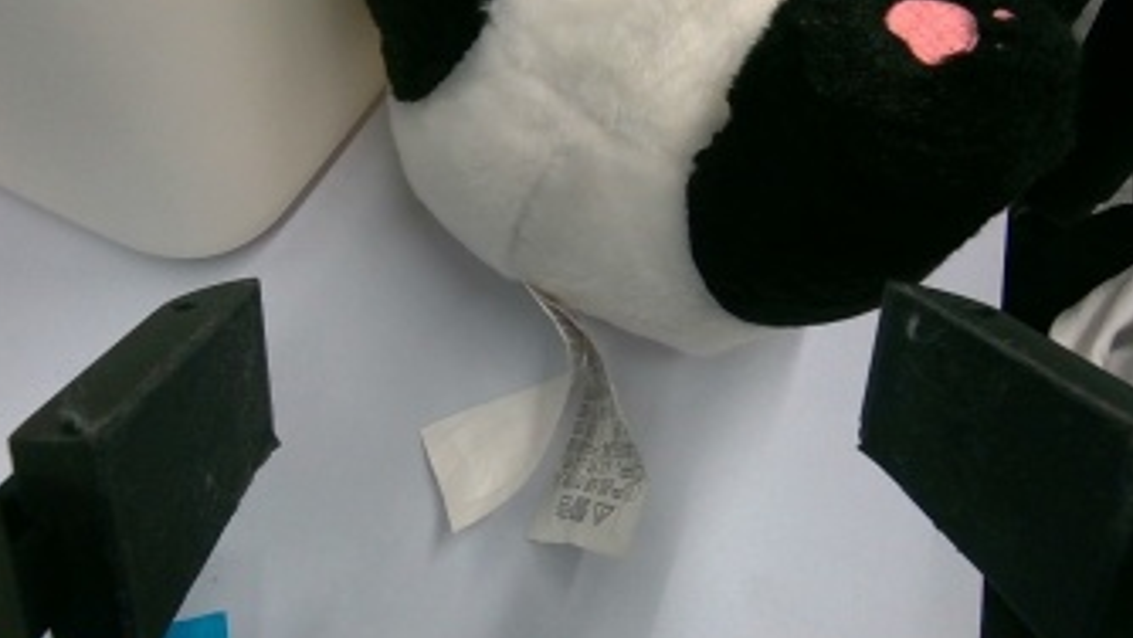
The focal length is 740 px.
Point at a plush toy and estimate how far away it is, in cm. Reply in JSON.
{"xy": [727, 55], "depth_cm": 14.0}
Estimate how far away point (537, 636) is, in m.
0.178
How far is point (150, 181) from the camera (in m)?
0.172
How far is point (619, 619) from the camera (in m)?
0.180
